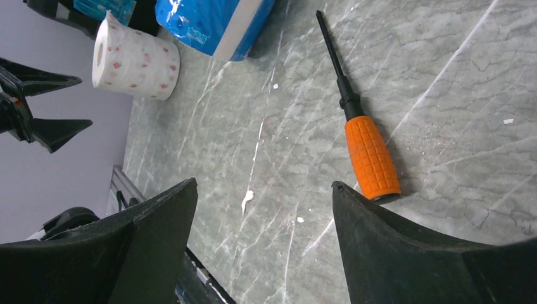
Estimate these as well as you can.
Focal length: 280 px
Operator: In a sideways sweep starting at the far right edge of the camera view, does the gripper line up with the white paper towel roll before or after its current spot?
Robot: after
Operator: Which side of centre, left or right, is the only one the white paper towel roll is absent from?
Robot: right
